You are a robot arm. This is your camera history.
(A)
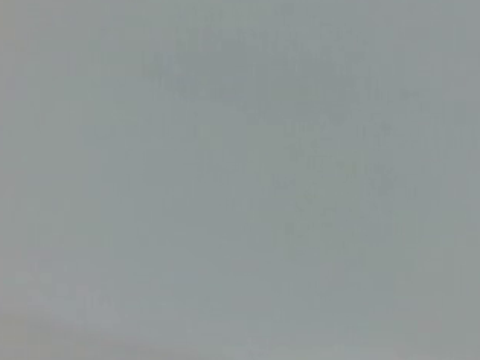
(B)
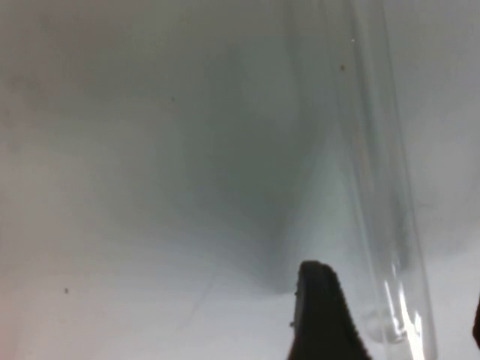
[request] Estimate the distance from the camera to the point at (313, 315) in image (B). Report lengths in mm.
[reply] 84 mm.
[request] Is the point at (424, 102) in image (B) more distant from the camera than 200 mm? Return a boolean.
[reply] False
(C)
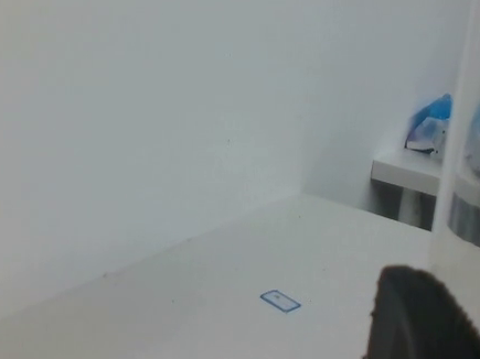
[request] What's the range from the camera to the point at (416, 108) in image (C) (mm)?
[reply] 1297 mm.
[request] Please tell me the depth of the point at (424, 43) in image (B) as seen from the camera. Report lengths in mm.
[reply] 119 mm.
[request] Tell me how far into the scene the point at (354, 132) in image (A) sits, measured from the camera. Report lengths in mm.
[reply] 554 mm.
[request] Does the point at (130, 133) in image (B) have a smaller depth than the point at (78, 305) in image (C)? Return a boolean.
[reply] True
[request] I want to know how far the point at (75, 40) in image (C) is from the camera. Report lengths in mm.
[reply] 621 mm.
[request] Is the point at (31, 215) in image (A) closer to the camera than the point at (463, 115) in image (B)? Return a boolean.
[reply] False
